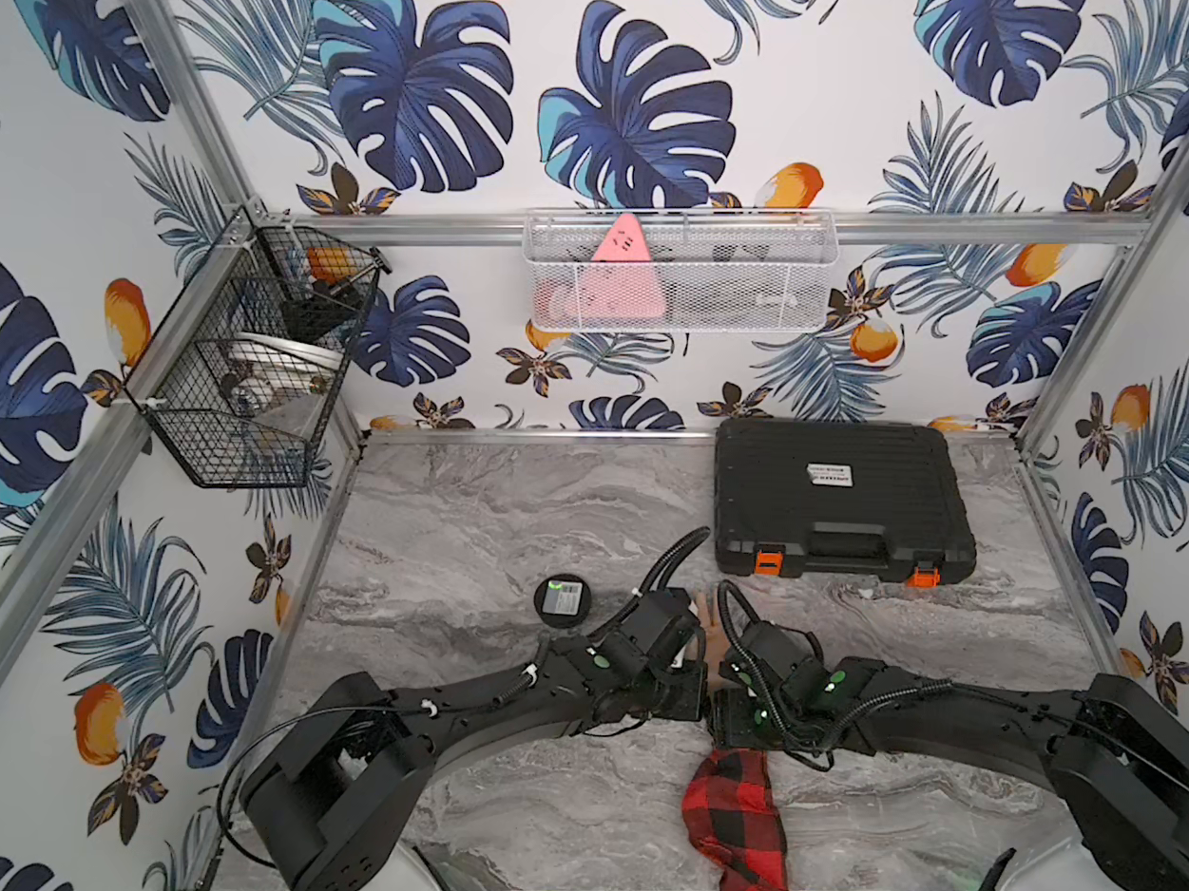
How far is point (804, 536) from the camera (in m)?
1.02
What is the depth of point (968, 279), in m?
1.03
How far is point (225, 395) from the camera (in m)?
0.85
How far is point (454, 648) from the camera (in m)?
0.98
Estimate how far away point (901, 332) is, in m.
1.12
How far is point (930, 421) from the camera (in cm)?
127.8
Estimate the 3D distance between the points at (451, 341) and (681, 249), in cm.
41.3
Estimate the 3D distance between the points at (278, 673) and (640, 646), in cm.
62.6
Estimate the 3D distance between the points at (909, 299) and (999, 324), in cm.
16.0
